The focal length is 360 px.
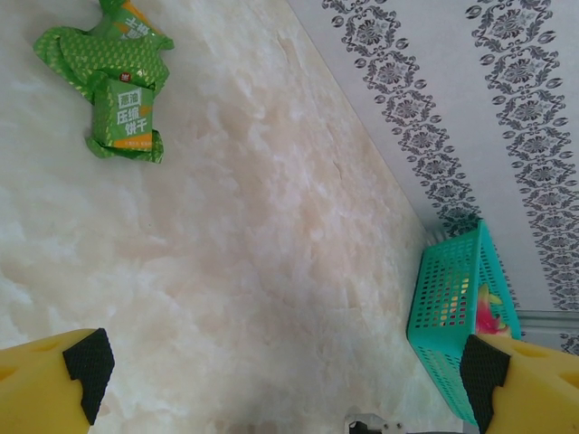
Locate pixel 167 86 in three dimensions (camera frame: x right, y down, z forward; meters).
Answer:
(-0.090, -0.104, 0.276)

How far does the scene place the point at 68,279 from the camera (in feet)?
0.67

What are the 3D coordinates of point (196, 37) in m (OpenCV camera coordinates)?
(-0.075, -0.158, 0.305)

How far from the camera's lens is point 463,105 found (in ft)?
1.52

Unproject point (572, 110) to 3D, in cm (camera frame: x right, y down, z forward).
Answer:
(35.0, -13.2, 42.7)

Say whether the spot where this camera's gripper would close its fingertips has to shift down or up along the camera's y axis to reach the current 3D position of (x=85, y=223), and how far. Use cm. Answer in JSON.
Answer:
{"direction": "up", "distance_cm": 3.2}

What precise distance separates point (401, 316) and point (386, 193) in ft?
0.63

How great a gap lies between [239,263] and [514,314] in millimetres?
683

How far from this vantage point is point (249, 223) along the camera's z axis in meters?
0.33

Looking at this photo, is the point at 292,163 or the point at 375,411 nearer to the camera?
the point at 292,163

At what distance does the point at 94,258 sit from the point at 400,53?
40.6 centimetres

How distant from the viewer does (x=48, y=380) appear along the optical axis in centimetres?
7.2

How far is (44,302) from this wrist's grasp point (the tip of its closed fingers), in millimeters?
167

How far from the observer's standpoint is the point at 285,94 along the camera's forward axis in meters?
0.39

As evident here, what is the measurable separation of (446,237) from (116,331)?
2.077 ft

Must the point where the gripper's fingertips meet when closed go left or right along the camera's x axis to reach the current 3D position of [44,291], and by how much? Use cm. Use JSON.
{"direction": "left", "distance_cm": 13.3}

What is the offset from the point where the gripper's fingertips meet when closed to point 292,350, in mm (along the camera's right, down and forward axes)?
(8, 93, 252)

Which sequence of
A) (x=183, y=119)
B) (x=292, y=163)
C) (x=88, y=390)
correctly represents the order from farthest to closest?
1. (x=292, y=163)
2. (x=183, y=119)
3. (x=88, y=390)

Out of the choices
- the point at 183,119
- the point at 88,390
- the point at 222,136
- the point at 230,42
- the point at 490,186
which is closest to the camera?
the point at 88,390

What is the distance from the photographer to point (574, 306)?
74.8 centimetres

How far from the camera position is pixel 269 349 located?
12.68 inches

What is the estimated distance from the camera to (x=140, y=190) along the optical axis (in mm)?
247

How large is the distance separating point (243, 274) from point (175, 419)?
0.391ft

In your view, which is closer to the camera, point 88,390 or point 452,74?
point 88,390

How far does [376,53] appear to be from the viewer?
1.448ft

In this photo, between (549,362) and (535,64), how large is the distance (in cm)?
44.4

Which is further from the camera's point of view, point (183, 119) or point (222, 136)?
point (222, 136)
